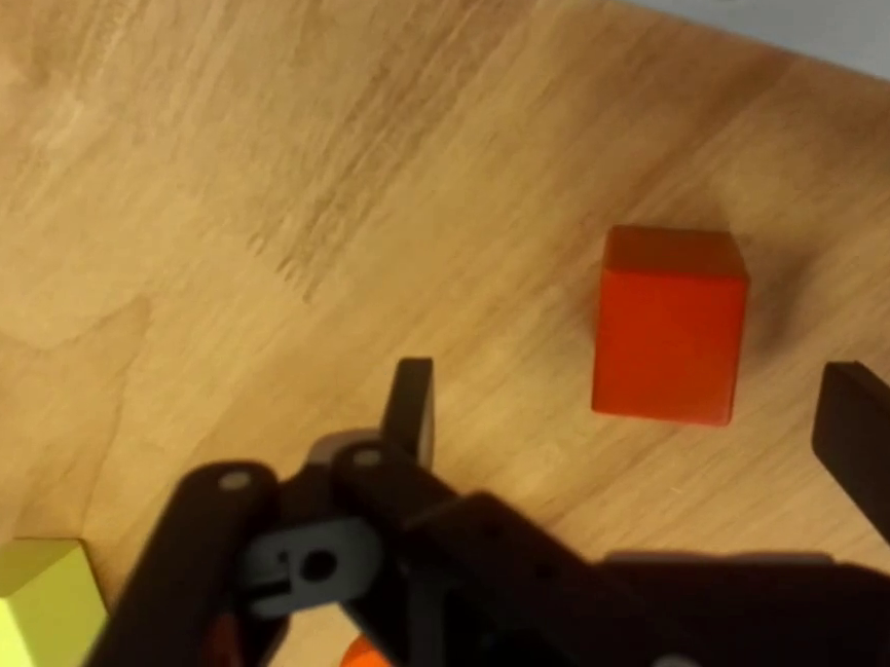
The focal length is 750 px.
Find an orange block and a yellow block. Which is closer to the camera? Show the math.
Orange block: pixel (669, 338), depth ≈ 14.7 cm
Yellow block: pixel (24, 605), depth ≈ 22.3 cm
Compare the depths: 14.7 < 22.3
Closer: orange block
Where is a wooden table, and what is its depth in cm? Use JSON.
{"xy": [234, 185], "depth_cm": 19.2}
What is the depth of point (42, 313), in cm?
21.7
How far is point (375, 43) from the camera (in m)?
0.173
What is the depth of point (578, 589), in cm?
8.1
